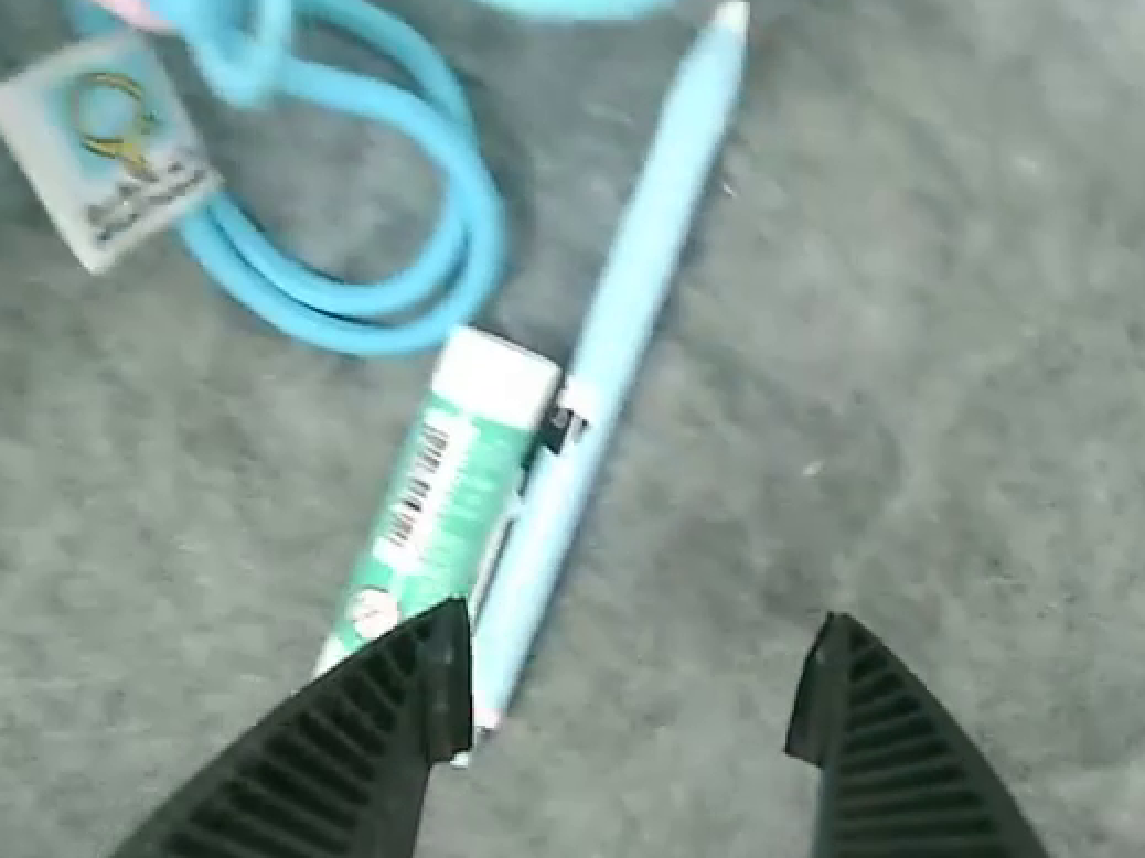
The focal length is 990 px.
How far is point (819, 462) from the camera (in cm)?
18.7
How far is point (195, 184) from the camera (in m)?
0.170
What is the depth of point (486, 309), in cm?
17.9
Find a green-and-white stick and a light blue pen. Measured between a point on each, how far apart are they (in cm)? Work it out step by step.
Green-and-white stick: pixel (435, 515), depth ~ 17.0 cm
Light blue pen: pixel (627, 325), depth ~ 17.4 cm
Gap in the image plane ~ 4.7 cm
Depth gap = 17.4 - 17.0 = 0.4 cm
Distance = sqrt(gap in the image plane**2 + depth gap**2) = sqrt(4.7**2 + 0.4**2) = 4.7 cm
